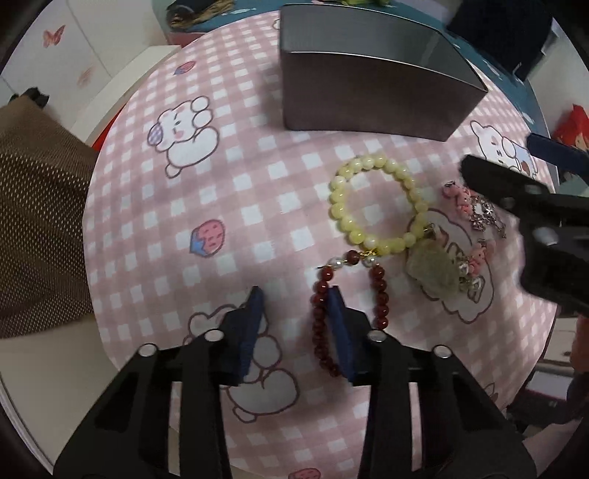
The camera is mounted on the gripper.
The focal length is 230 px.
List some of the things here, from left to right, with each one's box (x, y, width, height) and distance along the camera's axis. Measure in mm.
- red bead bracelet: [311, 250, 78, 127]; 125 mm
- yellow bead bracelet: [330, 154, 99, 102]; 130 mm
- pink charm keychain: [442, 181, 64, 57]; 137 mm

